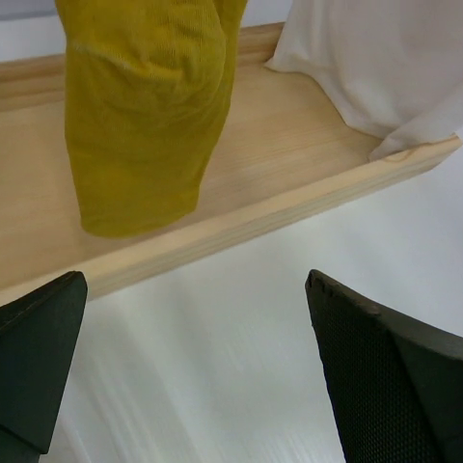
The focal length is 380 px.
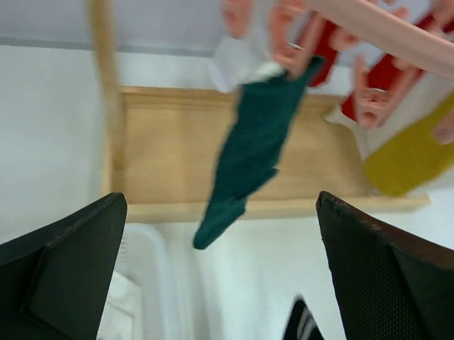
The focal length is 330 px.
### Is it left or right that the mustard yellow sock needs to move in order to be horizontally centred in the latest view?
left

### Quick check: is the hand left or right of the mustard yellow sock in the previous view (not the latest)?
right

